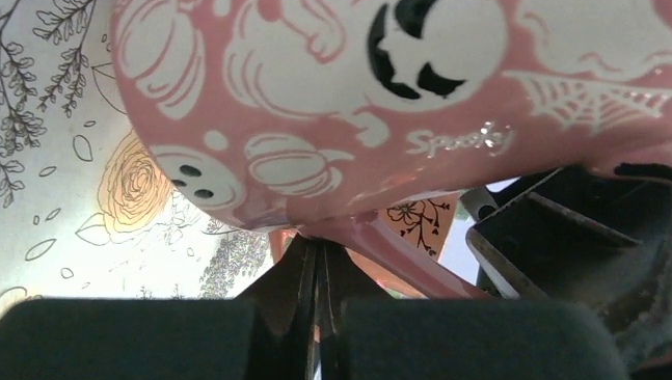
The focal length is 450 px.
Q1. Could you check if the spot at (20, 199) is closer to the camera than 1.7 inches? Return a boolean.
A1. false

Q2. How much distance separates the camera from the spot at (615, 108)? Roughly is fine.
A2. 3 inches

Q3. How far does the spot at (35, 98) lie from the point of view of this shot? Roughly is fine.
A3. 4 inches

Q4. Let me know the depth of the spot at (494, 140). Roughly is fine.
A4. 3 inches

